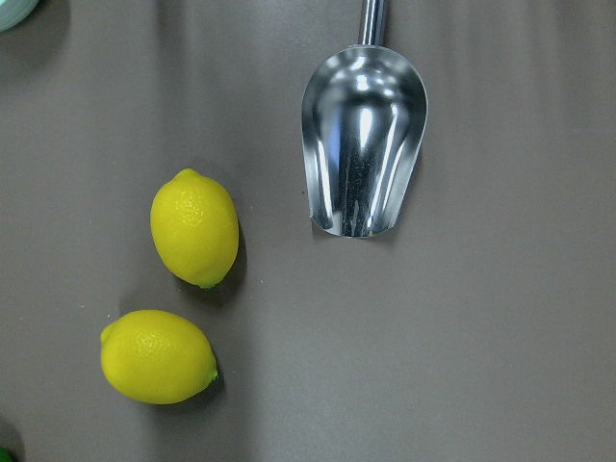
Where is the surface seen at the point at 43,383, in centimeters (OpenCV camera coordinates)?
(-23.3, 13.5, 38.9)

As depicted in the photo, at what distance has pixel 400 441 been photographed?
14.94 inches

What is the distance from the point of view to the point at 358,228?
37.3 centimetres

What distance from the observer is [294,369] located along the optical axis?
1.257 ft

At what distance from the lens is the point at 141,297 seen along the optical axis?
388 mm

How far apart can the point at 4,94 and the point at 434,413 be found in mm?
470

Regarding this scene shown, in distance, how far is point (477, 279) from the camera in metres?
0.381

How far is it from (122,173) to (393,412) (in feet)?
1.026

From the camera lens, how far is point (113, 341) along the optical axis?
0.332 meters

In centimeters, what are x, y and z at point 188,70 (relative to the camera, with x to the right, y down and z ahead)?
(-10.7, -14.0, 39.2)

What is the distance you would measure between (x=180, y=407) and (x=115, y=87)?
287 mm

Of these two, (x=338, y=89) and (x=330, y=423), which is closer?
(x=338, y=89)

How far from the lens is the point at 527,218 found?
1.248 feet

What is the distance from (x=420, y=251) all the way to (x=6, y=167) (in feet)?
1.221

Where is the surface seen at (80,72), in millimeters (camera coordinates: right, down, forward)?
(-203, -139, 395)

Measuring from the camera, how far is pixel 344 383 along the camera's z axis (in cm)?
38.2

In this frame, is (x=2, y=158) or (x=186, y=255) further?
(x=2, y=158)

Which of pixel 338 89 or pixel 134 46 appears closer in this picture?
pixel 338 89

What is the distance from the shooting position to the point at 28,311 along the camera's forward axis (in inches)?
15.38

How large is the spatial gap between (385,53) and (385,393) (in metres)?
0.277

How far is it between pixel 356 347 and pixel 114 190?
252mm
